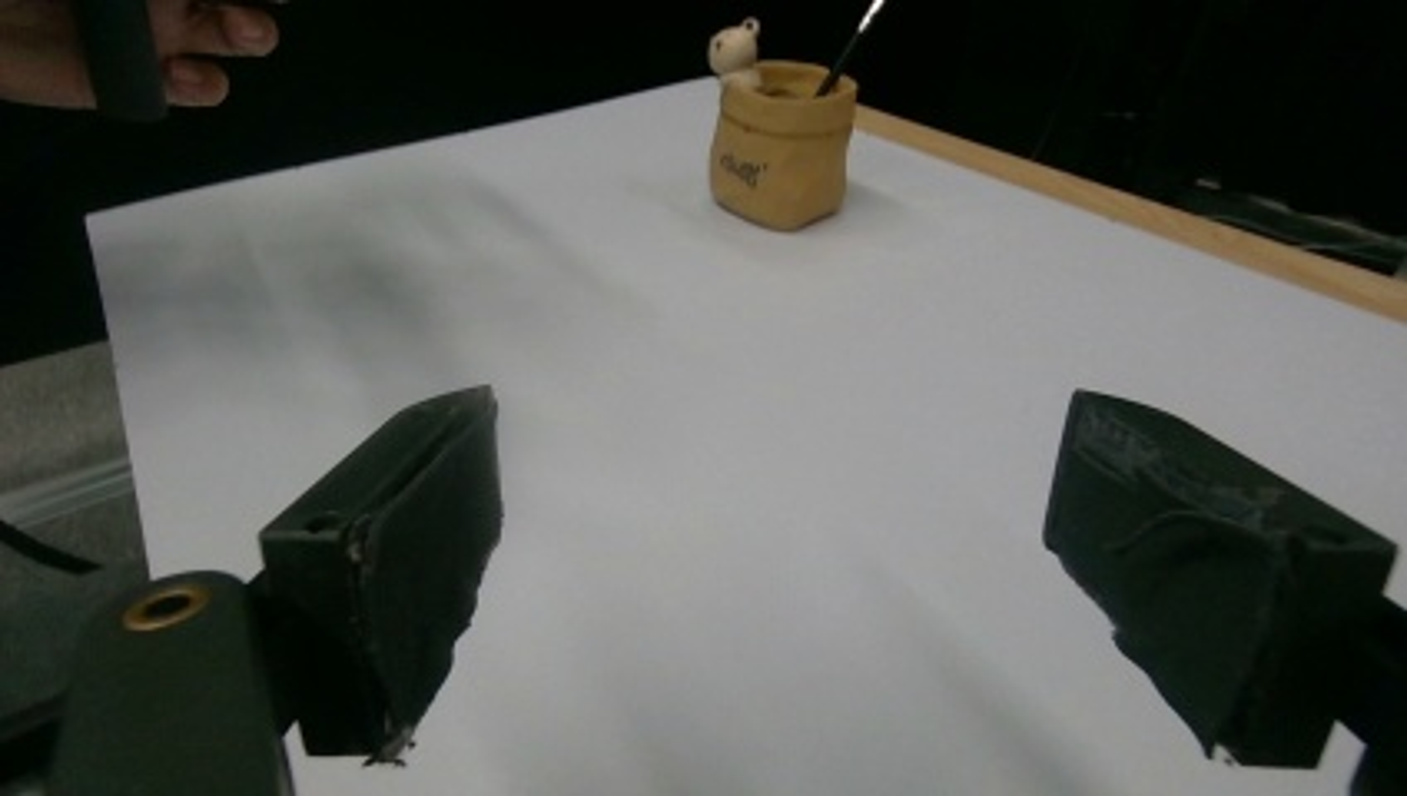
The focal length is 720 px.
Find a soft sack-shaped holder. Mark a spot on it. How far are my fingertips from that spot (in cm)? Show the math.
Where the fingertips would meet: pixel (759, 439), depth ≈ 11.2 cm
Soft sack-shaped holder: pixel (784, 144), depth ≈ 39.5 cm
Ahead = object depth − fingertip depth = 39.5 − 11.2 = 28.3 cm
Right of the fingertips ≈ 3.6 cm
Down from the fingertips ≈ -14.5 cm
Total distance = √(ahead² + right² + down²) = √(28.3² + 3.6² + (-14.5)²) = 32.0 cm
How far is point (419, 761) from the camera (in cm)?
18.8
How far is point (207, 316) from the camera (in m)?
0.361
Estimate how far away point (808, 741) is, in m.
0.191
